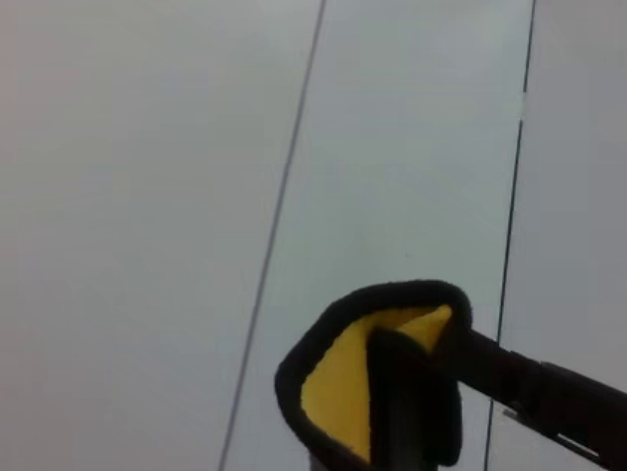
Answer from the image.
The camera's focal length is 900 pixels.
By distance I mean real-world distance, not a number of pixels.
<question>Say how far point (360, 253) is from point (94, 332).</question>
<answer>about 0.282 m</answer>
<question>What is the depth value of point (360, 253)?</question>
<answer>about 0.735 m</answer>
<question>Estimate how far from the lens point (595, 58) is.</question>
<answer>about 1.029 m</answer>
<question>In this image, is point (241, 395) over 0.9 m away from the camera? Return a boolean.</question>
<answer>false</answer>
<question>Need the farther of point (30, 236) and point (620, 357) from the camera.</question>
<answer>point (620, 357)</answer>
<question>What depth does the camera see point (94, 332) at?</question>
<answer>about 0.507 m</answer>
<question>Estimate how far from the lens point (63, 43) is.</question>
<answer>about 0.506 m</answer>
